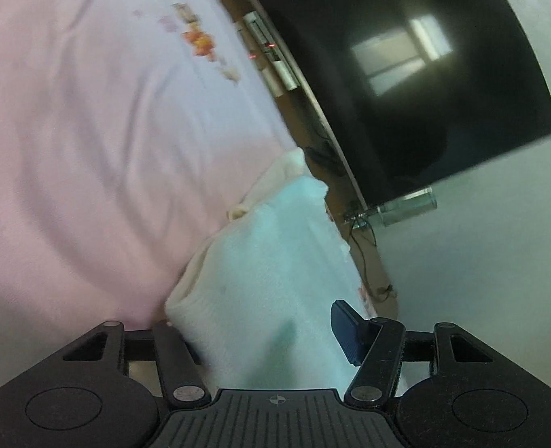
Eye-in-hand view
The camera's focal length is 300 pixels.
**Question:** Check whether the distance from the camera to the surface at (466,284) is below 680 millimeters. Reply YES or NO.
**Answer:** NO

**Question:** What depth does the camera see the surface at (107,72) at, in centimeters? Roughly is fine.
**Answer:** 12 centimeters

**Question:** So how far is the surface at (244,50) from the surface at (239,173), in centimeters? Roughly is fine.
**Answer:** 20 centimeters

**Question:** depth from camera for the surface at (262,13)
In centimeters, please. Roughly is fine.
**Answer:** 70 centimeters

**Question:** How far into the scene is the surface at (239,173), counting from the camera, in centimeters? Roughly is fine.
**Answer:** 20 centimeters

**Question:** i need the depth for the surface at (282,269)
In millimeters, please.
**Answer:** 195 millimeters

